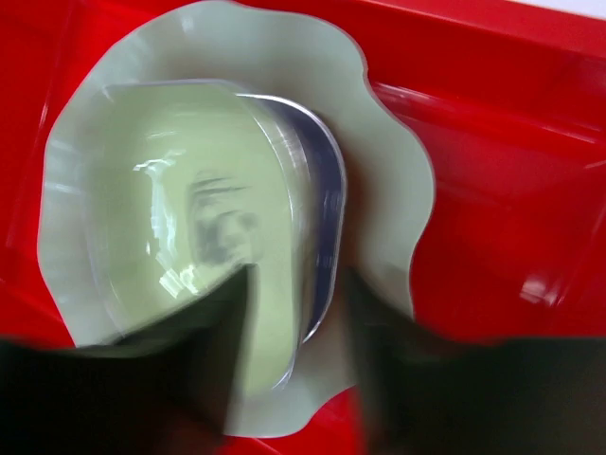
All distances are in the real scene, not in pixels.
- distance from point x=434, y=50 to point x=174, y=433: 17.3 cm
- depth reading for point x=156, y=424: 5.8 cm
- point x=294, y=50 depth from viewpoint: 17.5 cm
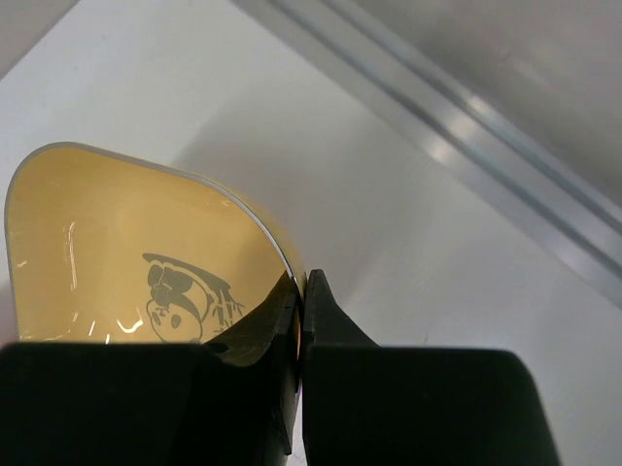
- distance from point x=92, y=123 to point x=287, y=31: 16.9 cm
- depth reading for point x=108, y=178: 16.9 cm
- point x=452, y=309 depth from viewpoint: 28.3 cm
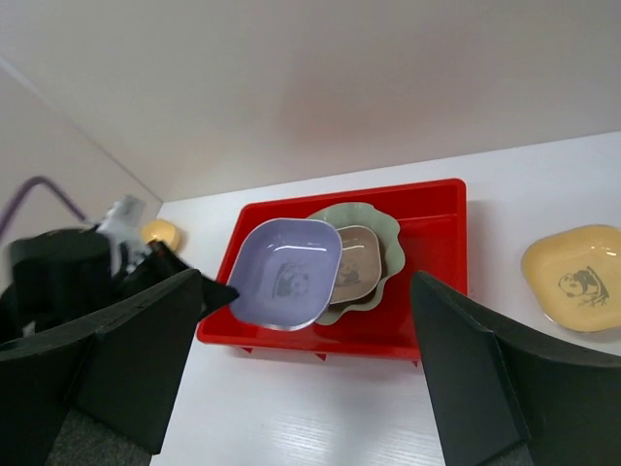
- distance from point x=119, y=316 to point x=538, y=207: 65.2 cm
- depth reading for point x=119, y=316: 9.4 cm
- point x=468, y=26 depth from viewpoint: 52.6 cm
